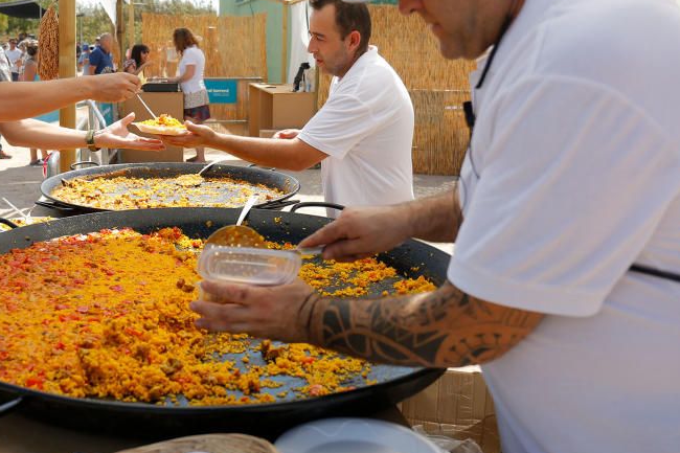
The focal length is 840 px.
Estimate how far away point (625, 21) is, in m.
0.95
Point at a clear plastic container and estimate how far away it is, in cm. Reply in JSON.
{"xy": [248, 265], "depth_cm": 133.4}
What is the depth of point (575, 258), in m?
0.96
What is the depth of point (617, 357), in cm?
101.3
